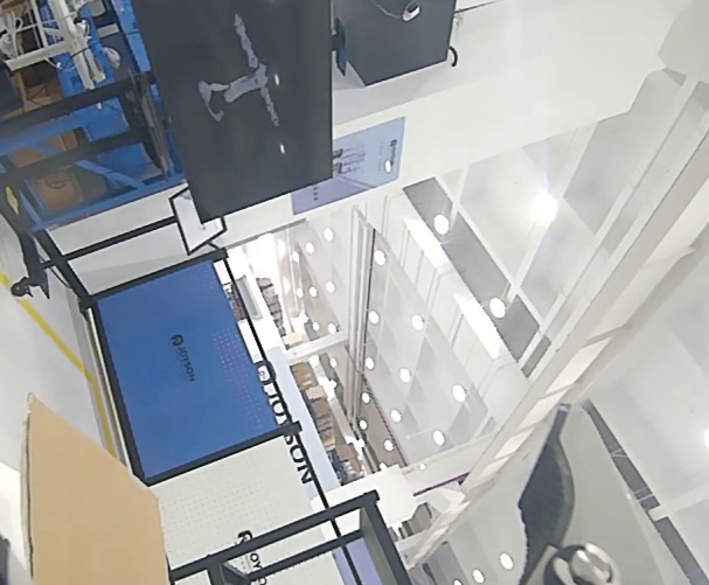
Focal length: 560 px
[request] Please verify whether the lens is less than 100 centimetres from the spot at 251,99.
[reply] No
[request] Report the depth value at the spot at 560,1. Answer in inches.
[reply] Close to 152.8 inches.
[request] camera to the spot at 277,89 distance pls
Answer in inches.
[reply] It's 110.2 inches away.
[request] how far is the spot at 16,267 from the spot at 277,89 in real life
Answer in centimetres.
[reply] 165.9 centimetres
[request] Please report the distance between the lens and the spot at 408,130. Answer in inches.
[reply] Roughly 151.3 inches from the viewpoint.
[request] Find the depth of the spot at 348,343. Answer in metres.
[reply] 6.467 metres or so.
